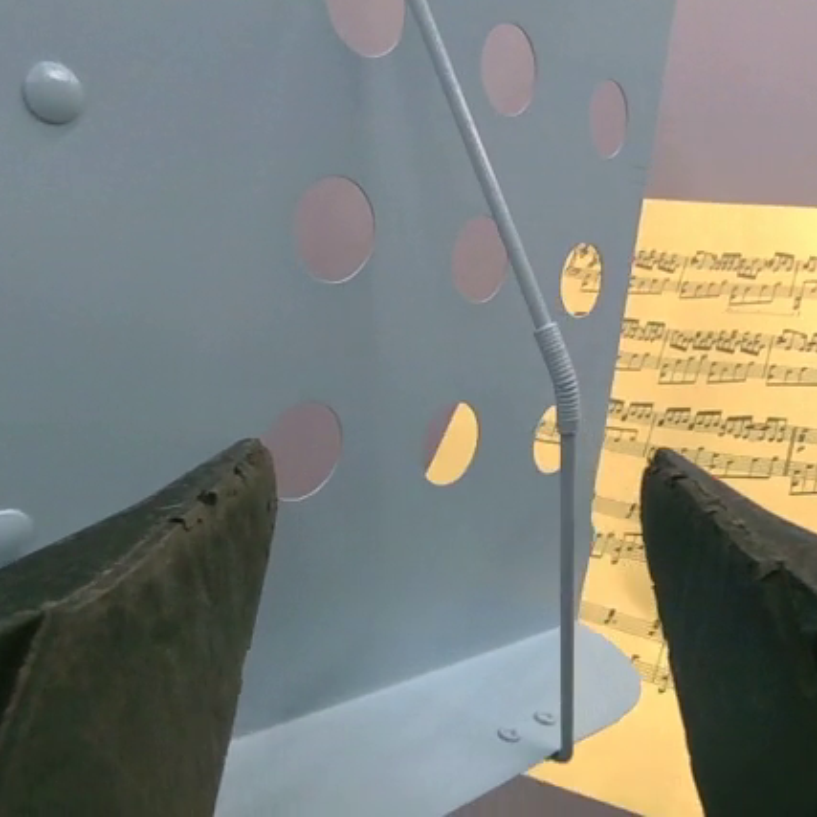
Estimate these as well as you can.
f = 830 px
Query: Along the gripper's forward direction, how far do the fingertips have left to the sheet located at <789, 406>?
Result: about 136 mm
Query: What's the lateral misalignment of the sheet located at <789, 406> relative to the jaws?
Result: 144 mm to the right
